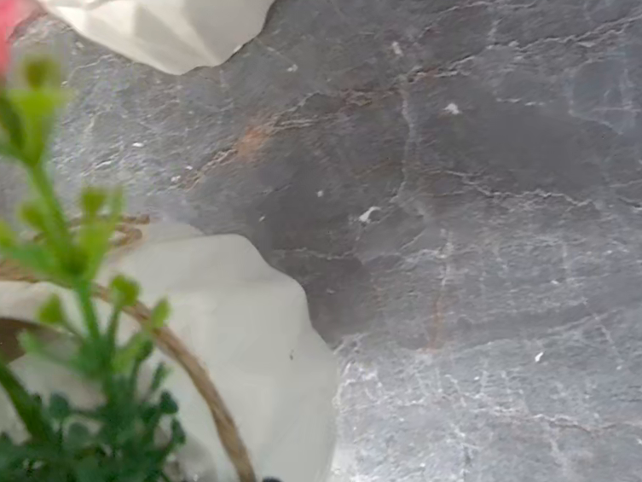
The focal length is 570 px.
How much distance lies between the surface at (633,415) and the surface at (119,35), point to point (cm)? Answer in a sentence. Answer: My estimate is 20.7 centimeters.
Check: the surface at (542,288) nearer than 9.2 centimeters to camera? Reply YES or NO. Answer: NO
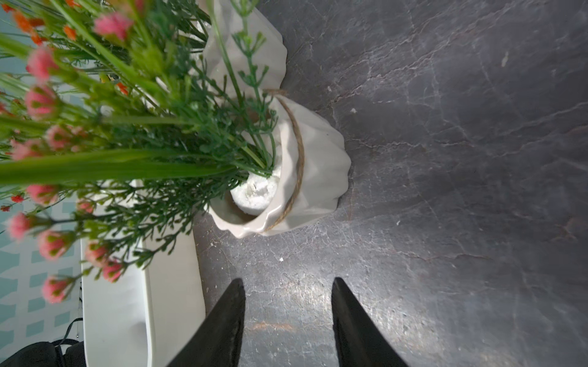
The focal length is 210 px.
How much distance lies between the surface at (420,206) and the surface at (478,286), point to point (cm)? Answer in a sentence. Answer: My estimate is 5.0 centimeters.
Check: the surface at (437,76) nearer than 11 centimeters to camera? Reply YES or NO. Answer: NO
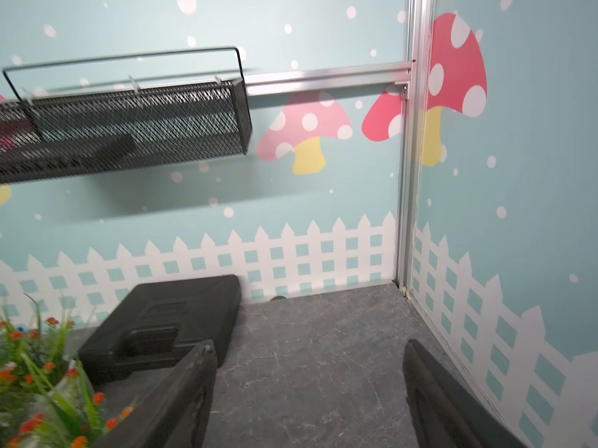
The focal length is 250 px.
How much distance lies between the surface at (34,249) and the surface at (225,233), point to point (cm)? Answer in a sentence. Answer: My estimate is 38.3 centimeters.
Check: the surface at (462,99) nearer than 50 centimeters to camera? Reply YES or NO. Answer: YES
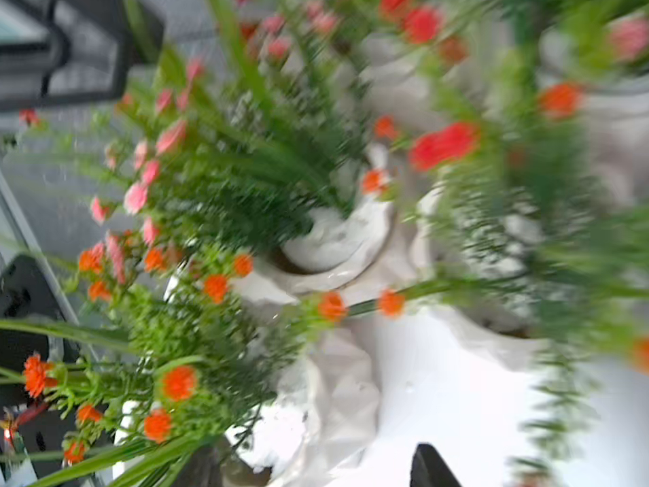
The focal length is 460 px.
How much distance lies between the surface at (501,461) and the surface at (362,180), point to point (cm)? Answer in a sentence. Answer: My estimate is 14.6 centimeters.
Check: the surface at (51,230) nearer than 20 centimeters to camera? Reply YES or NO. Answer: NO
